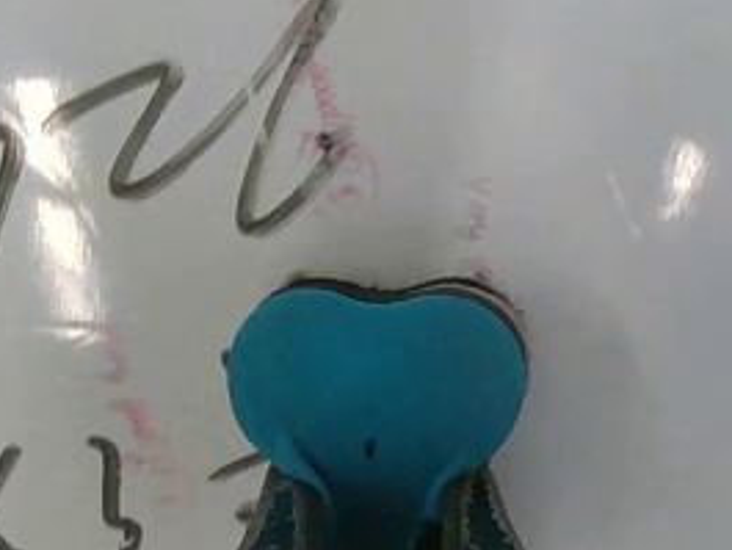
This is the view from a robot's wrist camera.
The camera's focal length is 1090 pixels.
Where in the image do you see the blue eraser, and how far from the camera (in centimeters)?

371,393, 13 centimetres

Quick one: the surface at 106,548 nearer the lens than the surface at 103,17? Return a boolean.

False

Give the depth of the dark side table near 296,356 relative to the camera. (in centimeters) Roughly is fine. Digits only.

Not visible

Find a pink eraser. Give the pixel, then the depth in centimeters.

Not in this picture

